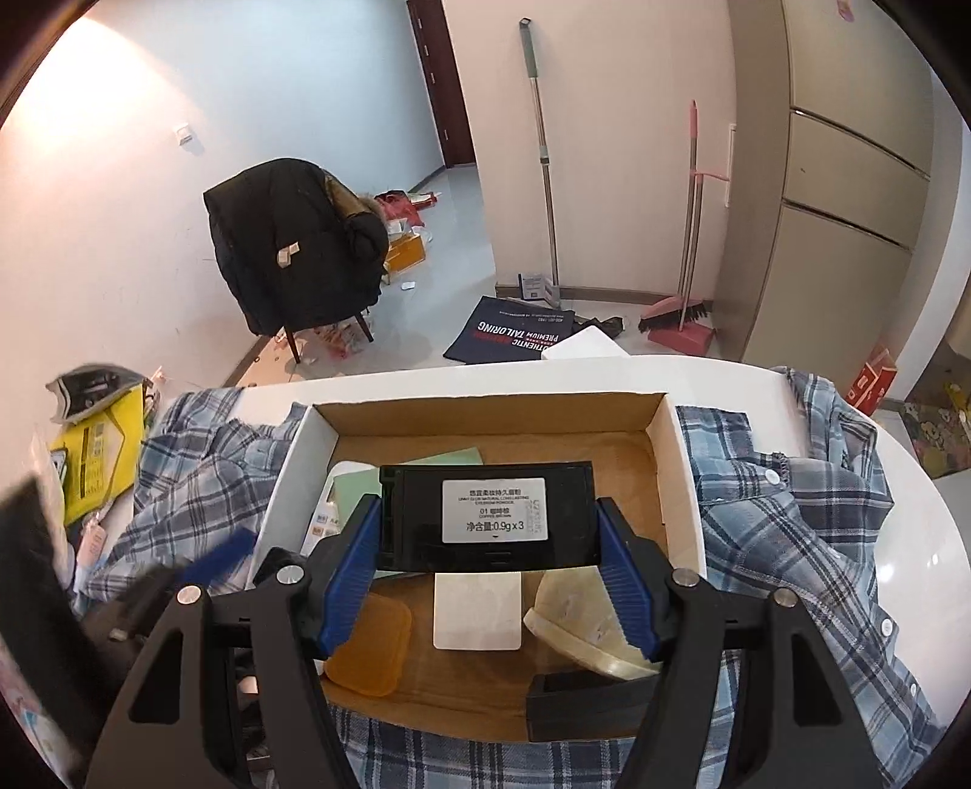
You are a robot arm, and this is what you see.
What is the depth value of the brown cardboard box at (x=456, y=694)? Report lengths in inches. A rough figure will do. 6 in
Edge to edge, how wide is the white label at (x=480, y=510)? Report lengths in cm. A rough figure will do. 2 cm
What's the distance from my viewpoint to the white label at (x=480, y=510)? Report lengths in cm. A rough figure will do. 11 cm
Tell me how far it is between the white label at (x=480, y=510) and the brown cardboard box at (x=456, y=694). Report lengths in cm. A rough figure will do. 13 cm
